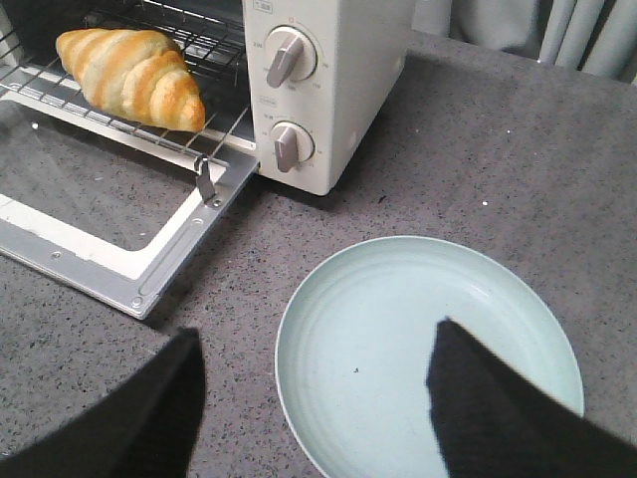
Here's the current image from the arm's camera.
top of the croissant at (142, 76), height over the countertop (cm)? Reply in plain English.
It reaches 12.5 centimetres.
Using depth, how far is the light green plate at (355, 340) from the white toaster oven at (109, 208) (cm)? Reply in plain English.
Close to 24.0 centimetres.
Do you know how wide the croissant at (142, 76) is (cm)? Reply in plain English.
9.2 centimetres, roughly.
